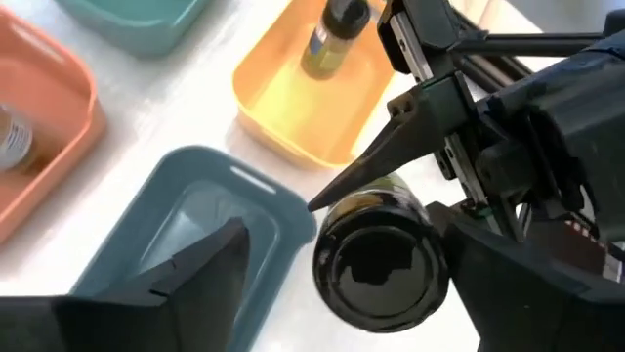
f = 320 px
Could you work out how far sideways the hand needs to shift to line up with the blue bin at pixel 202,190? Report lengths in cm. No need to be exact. 13 cm left
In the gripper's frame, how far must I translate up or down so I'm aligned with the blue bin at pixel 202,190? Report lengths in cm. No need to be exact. 7 cm down
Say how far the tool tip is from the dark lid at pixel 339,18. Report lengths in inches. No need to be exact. 10 in
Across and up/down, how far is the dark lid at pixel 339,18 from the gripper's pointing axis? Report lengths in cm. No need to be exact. 1 cm right and 10 cm up
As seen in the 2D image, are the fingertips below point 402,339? no
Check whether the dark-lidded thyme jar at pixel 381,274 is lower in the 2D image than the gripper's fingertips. yes
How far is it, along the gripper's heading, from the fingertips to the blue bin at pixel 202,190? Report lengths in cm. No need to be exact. 20 cm
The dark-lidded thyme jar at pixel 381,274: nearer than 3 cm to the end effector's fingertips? yes
